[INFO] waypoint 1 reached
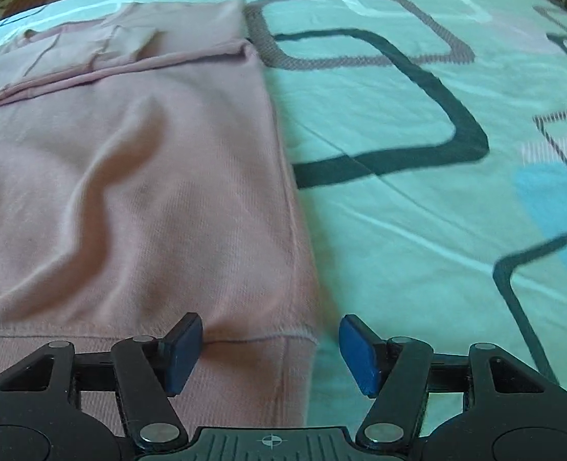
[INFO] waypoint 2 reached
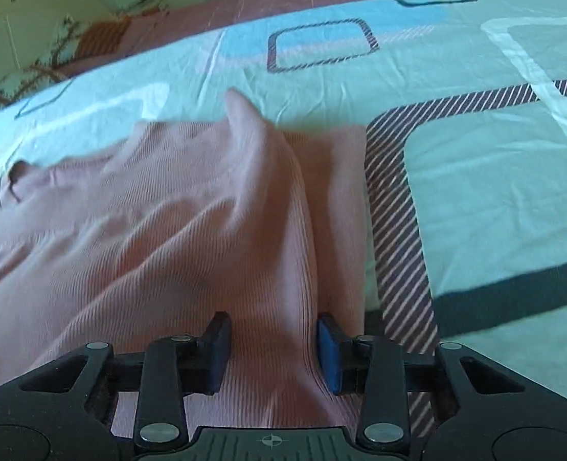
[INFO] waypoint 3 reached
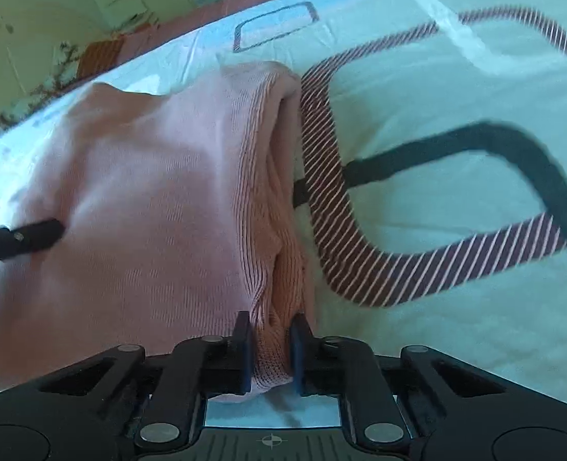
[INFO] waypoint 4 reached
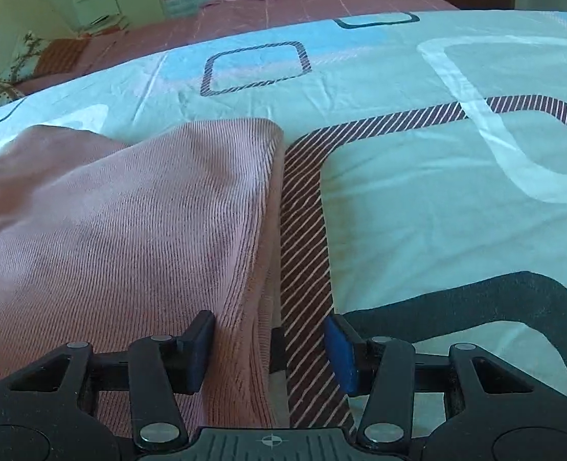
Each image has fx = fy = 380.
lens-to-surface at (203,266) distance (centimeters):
14
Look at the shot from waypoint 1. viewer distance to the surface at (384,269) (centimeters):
19
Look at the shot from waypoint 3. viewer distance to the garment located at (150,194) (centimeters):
19
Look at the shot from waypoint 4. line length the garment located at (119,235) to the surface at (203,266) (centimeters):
4
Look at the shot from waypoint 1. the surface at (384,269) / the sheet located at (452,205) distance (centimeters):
7
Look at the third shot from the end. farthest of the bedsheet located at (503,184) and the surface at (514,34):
surface at (514,34)
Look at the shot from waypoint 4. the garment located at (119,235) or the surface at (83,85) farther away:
surface at (83,85)
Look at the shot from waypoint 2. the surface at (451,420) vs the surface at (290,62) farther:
surface at (290,62)
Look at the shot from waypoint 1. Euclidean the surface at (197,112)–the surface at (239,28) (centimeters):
18
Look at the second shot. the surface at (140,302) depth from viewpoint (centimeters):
14
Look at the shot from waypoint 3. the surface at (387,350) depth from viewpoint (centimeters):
16
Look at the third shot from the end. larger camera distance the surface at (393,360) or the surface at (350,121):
surface at (350,121)
